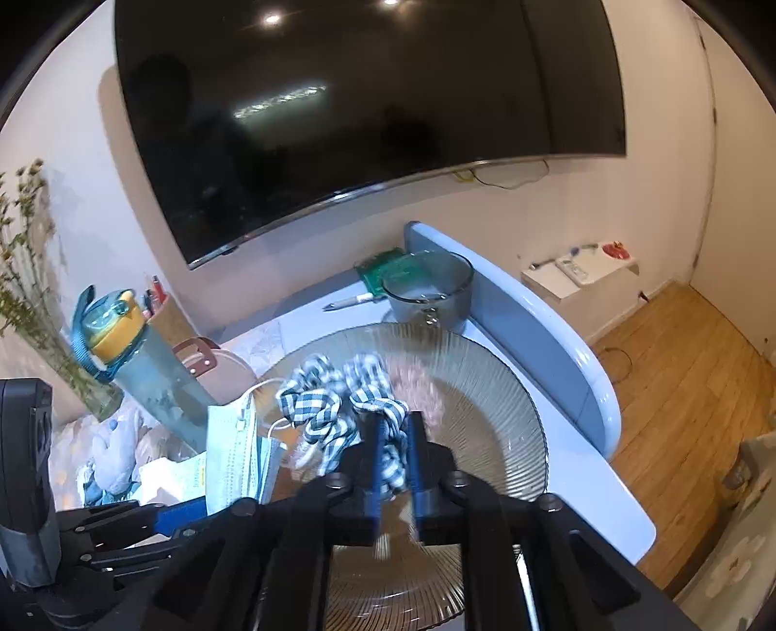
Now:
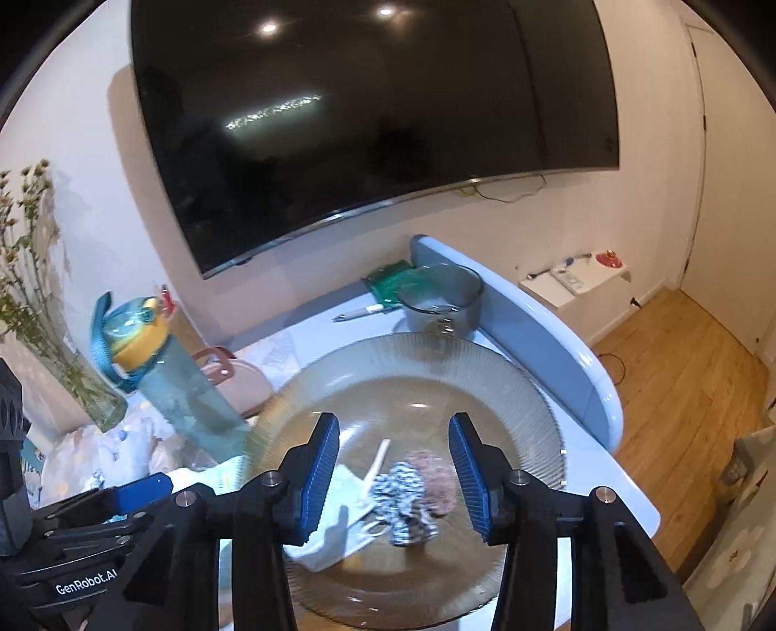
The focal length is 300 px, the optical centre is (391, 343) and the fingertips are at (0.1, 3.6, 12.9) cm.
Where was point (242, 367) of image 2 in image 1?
[225, 358]
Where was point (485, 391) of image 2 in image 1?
[469, 387]
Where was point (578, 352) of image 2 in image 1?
[574, 348]
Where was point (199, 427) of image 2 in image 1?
[184, 418]
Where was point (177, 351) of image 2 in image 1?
[156, 342]
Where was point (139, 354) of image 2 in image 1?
[116, 345]
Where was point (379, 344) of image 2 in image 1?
[359, 334]
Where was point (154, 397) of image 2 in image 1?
[133, 388]
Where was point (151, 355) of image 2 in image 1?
[127, 346]
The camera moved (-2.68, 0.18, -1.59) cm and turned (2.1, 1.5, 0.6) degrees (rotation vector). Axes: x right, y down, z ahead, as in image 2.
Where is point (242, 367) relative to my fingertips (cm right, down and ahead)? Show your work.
Same point in image 1: (225, 358)
Lens distortion: too large to triangulate
Estimated depth ≈ 32.4 cm
Right of the camera ≈ -17.7 cm
Down from the camera ≈ 2.8 cm
From the fingertips = (right, down, depth) - fingertips = (-17.7, 2.8, 32.4) - (0.1, 3.6, 12.9) = (-17.8, -0.8, 19.5) cm
Between the fingers? no
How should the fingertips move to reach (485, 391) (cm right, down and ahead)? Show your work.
Same point in image 1: (469, 387)
Lens distortion: too large to triangulate
Estimated depth ≈ 30.0 cm
Right of the camera ≈ 9.8 cm
Down from the camera ≈ 5.0 cm
From the fingertips = (right, down, depth) - fingertips = (9.8, 5.0, 30.0) - (0.1, 3.6, 12.9) = (9.7, 1.4, 17.1) cm
Between the fingers? no
